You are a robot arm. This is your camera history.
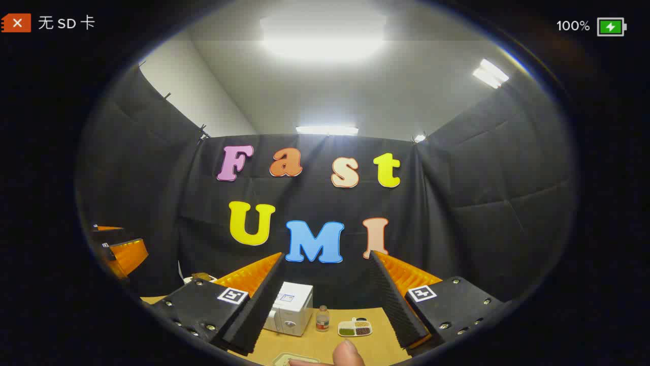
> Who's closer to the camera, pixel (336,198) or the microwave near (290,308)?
The microwave near (290,308)
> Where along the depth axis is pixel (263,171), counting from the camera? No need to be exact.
102 cm
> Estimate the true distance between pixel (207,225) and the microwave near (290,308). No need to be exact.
83 cm
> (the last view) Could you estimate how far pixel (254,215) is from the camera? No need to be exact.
90 cm
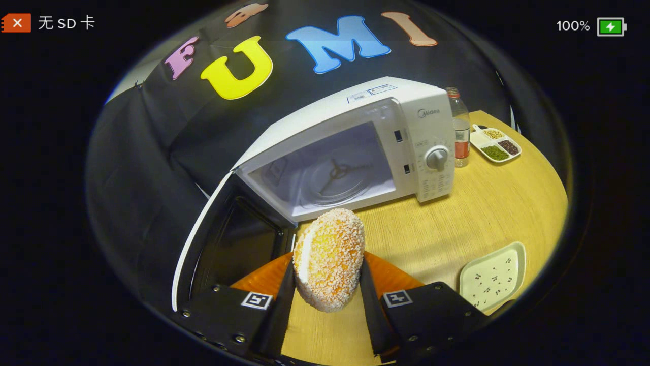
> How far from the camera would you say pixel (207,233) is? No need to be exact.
19 cm
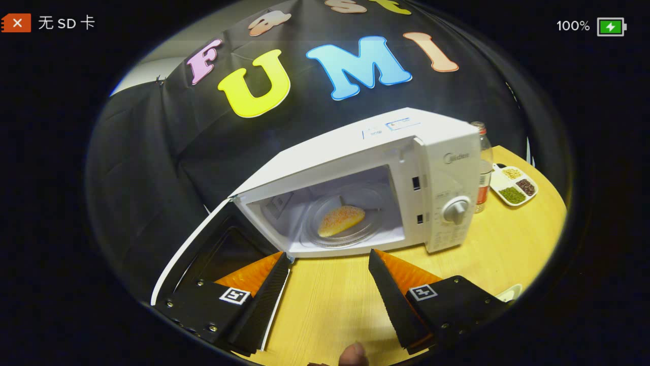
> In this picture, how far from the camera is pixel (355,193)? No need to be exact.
49 cm
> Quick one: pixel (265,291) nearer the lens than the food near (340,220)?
Yes
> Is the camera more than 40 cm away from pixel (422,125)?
No
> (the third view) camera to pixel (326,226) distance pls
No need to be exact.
39 cm
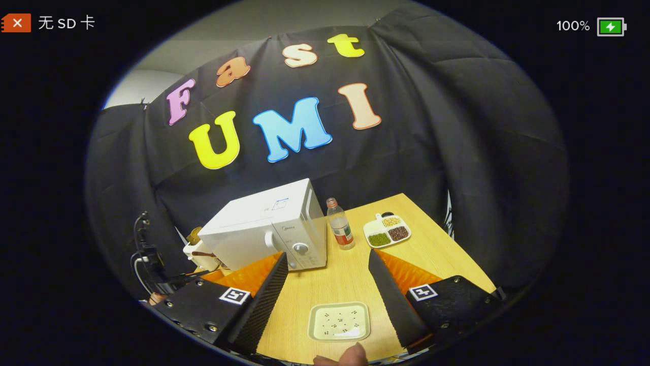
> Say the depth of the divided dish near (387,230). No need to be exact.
53 cm
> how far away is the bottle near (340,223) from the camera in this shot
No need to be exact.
48 cm
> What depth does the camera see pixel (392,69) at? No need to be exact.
60 cm
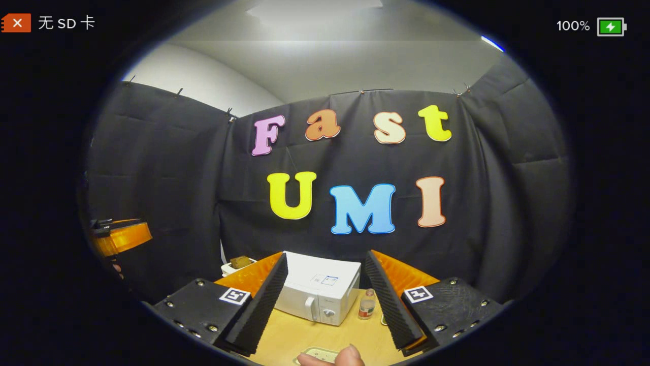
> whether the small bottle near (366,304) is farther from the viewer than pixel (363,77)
No
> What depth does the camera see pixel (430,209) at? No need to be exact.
66 cm
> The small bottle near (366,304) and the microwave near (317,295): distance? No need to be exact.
19 cm
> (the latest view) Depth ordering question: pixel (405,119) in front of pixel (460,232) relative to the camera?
No
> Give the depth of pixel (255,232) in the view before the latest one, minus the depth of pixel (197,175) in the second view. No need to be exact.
-31 cm
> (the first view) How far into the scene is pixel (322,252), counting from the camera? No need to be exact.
83 cm
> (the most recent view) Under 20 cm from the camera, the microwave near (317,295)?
No
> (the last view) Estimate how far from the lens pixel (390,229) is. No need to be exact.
71 cm
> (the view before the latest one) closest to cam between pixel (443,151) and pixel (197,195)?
Pixel (443,151)
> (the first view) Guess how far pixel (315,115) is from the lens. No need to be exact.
264 cm
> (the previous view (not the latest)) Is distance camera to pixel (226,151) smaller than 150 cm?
Yes
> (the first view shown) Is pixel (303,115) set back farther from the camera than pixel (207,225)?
Yes
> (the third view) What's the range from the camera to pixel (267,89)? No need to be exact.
49 cm
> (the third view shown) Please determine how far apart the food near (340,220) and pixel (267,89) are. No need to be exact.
59 cm
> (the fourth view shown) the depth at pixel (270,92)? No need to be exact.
63 cm
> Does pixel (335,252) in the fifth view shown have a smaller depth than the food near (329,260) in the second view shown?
No
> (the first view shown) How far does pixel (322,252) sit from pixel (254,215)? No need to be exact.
47 cm
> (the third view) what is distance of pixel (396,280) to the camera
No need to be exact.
9 cm
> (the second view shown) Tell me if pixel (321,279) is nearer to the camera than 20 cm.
Yes
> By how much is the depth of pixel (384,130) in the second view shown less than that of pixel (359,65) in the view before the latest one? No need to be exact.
39 cm
